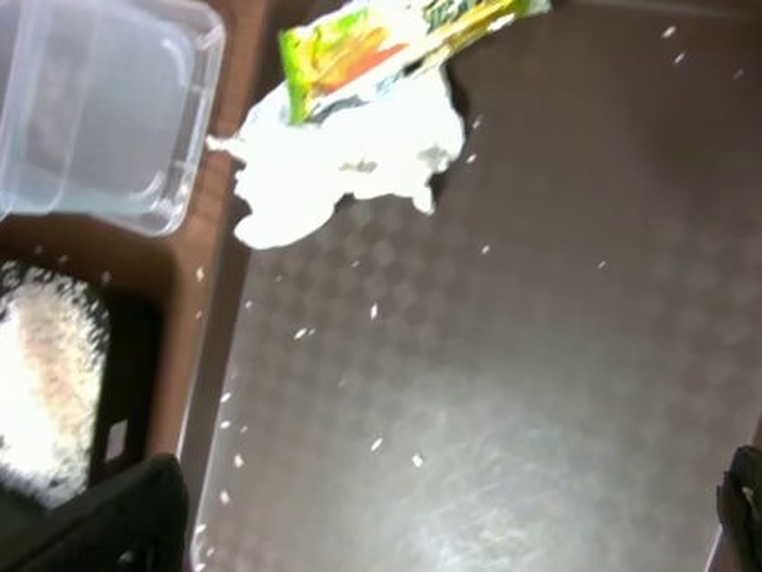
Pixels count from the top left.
**Question:** is the gripper right of the brown serving tray near x=596, y=341
**Answer:** No.

**Question:** If we only count the gripper's forward direction, how far is the brown serving tray near x=596, y=341 from the fingertips (cm)? No need to be exact.
**Answer:** 15 cm.

